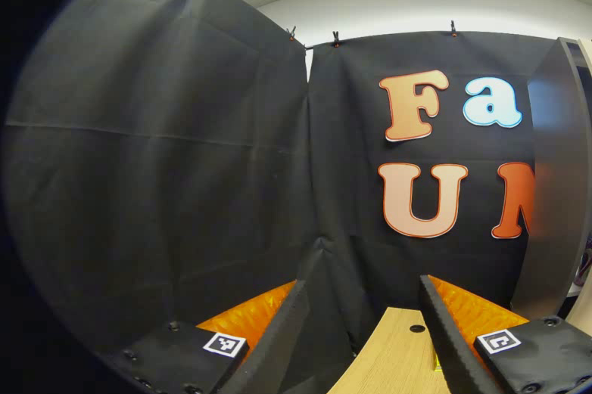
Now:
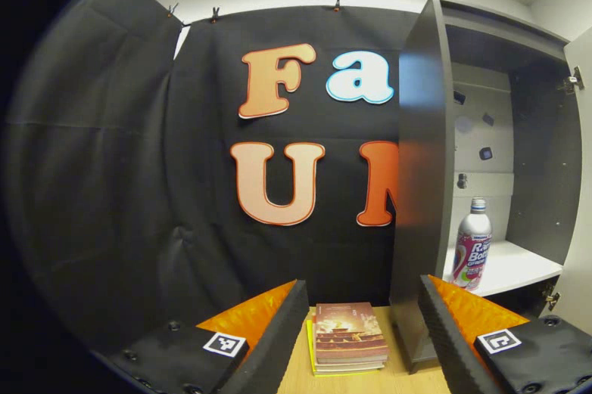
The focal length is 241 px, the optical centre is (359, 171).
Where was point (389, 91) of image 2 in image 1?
[518, 115]
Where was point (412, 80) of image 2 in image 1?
[544, 107]
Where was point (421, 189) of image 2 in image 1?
[559, 206]
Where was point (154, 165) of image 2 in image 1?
[301, 181]
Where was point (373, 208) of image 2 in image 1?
[506, 222]
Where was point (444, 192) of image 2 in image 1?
[579, 210]
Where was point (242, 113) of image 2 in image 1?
[389, 136]
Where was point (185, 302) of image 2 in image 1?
[312, 306]
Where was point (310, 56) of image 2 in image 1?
[444, 82]
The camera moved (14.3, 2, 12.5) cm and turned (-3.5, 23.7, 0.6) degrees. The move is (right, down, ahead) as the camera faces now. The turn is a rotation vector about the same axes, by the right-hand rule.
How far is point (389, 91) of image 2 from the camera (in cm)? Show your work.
Match in image 1: (518, 115)
Lens distortion: too large to triangulate
Depth ≈ 81.6 cm
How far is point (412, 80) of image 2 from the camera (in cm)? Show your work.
Match in image 1: (544, 107)
Lens distortion: too large to triangulate
Depth ≈ 51.5 cm
